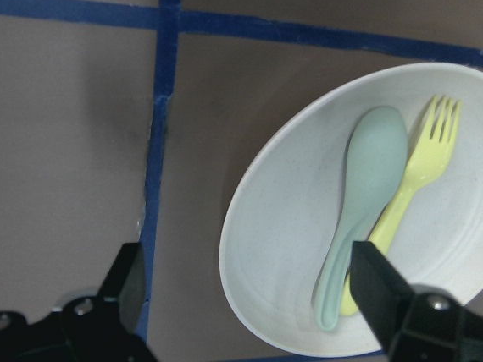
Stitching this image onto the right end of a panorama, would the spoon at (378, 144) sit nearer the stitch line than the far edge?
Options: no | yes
no
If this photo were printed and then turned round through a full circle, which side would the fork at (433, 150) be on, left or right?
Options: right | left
right
